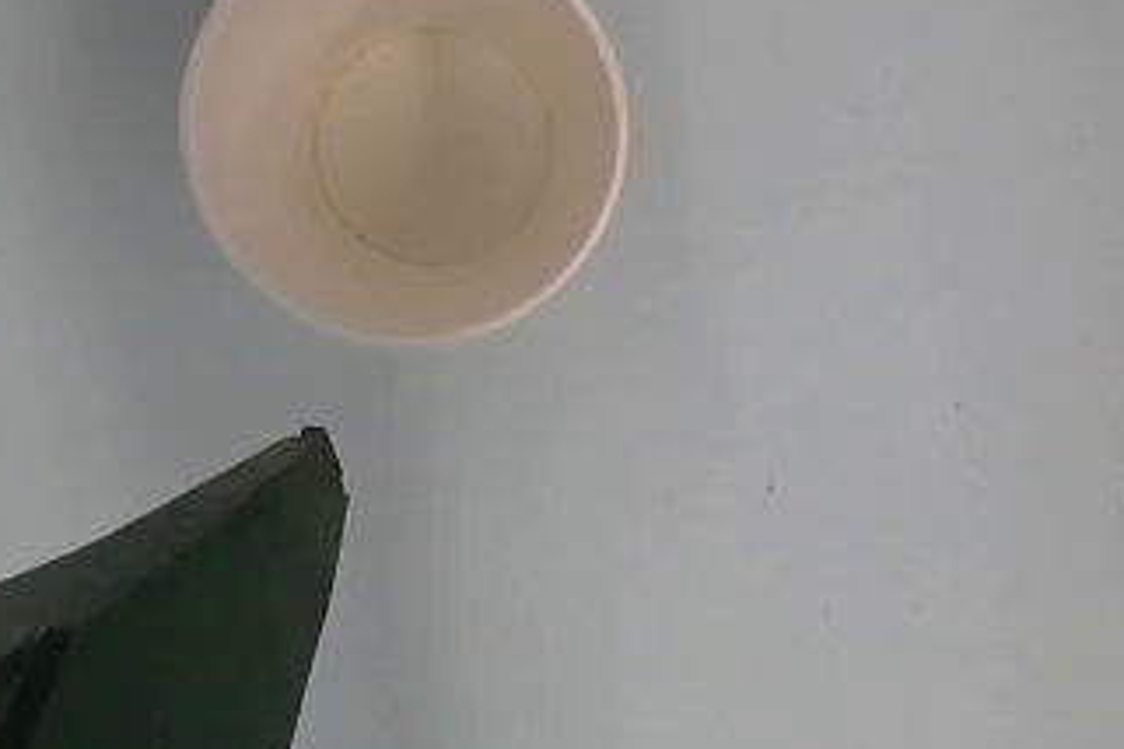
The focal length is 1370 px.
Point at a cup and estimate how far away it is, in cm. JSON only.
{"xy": [404, 96], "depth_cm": 35.9}
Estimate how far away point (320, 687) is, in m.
0.365
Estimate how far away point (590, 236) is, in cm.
28.1
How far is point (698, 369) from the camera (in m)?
0.378
